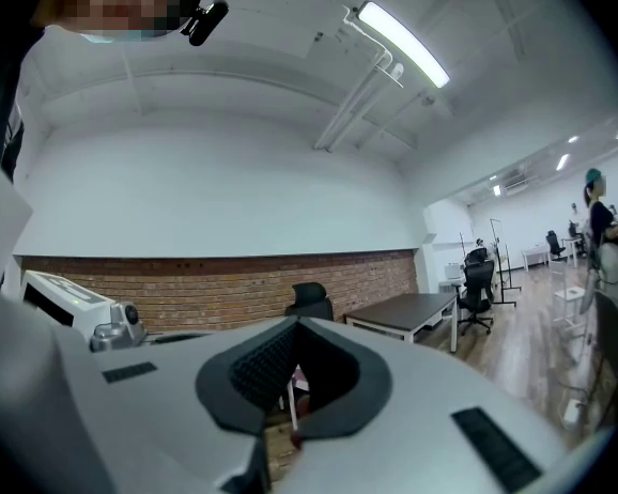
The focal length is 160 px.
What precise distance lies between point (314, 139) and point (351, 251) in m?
1.495

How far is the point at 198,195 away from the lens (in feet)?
3.741

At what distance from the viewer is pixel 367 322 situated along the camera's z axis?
137.3 centimetres

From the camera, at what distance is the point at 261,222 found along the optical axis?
1.346 metres

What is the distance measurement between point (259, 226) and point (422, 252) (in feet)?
8.347

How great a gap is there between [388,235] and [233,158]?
2069 mm

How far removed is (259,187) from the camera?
1.395m

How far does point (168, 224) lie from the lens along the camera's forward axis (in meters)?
0.999

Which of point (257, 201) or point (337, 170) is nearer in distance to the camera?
point (257, 201)

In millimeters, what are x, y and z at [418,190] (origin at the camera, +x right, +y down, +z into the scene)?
(1890, -946, 2394)

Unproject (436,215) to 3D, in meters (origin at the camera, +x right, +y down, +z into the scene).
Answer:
(2.697, -0.641, 2.881)

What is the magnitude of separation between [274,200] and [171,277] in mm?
1120

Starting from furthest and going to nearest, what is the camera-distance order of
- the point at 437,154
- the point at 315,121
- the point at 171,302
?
the point at 437,154, the point at 315,121, the point at 171,302

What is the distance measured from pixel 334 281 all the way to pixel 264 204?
1.063m

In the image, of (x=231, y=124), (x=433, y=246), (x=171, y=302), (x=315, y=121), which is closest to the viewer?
(x=171, y=302)

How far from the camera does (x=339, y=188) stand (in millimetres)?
1834

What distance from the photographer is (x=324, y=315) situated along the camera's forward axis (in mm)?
1289

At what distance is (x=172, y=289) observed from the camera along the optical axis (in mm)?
1041

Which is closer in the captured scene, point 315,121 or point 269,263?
point 269,263

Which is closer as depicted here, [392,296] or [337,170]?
[337,170]

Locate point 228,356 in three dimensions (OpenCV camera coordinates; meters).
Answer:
(-0.035, 0.049, 0.059)

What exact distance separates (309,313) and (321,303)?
0.172 meters

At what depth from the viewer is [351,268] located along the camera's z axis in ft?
6.067
